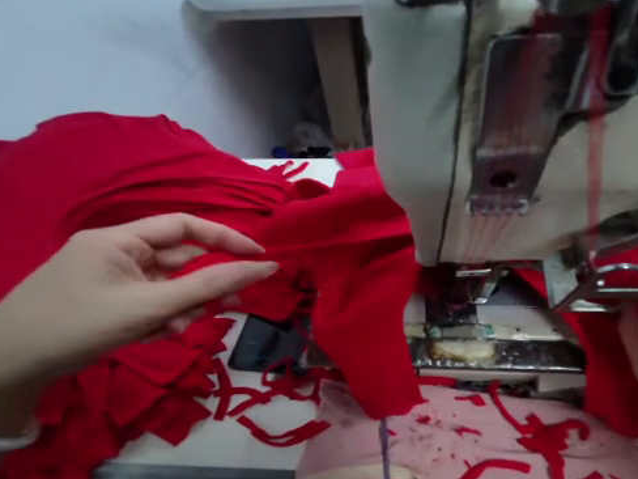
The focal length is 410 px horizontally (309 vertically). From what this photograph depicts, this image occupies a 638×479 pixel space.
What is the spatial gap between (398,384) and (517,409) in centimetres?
11.7

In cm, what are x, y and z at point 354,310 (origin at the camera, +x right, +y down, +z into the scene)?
(2.2, 5.9, 25.0)

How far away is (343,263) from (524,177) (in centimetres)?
16.9

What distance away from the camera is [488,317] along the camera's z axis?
0.249 metres

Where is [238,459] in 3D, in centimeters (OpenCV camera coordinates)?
(-6.3, 22.2, 29.1)

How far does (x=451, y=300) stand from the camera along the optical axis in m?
0.267

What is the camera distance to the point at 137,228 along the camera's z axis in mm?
219

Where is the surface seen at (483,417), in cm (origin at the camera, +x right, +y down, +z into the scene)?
(12.3, 17.7, 26.8)

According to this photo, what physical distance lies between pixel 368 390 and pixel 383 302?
0.074 m

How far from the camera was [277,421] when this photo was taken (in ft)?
1.003

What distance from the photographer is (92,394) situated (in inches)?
12.25

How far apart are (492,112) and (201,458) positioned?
1.159 ft

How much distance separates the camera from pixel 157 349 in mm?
321

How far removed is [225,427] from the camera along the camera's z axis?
31.4 centimetres

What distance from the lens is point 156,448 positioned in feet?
1.022

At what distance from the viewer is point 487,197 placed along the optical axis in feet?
0.425
